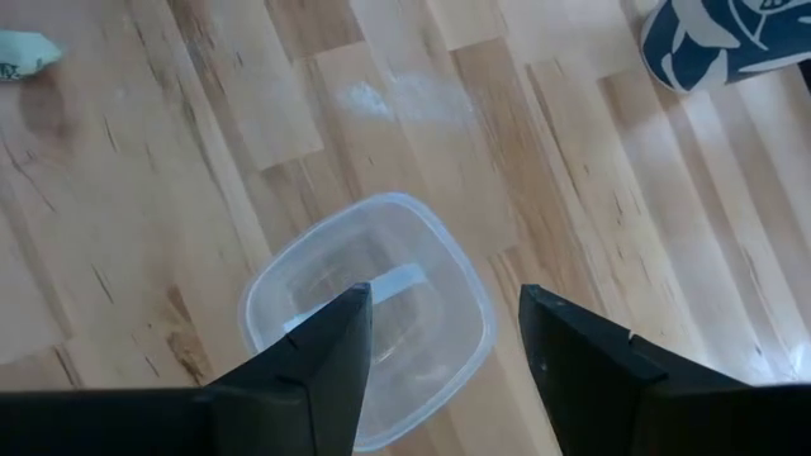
Forward gap along the approach axis between gripper tips and the white packet at column 387, row 285? Use m.
0.094 m
Where is the white packet at column 387, row 285 left-right relative to the gripper fingers, and how far? Use m.
0.023 m to the left
